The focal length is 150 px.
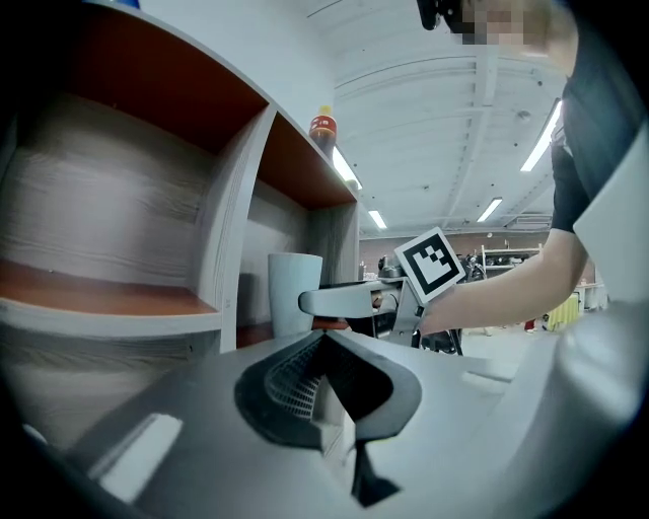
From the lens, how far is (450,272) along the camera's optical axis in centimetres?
13.2

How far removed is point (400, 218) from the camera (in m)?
4.01

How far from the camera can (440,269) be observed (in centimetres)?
13.5

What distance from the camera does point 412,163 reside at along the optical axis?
2044 millimetres

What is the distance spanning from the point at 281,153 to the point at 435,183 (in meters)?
3.34

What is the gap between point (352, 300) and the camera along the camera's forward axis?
0.15m

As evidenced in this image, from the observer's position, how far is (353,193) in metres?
0.31

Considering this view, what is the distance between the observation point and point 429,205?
3.13 m

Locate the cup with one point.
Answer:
[295,293]

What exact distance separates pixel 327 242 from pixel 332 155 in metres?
0.19

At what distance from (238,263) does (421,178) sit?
3.23 m

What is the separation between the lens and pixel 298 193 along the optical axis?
30.9cm

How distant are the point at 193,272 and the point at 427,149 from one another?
9.045ft

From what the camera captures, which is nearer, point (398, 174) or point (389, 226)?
point (398, 174)

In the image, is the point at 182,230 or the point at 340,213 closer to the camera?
the point at 182,230

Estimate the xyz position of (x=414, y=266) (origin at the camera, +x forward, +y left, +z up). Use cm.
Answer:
(14.2, -9.1, -1.0)

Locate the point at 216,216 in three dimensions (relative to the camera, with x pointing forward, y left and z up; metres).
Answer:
(0.120, 0.098, 0.037)

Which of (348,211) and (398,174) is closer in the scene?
(348,211)
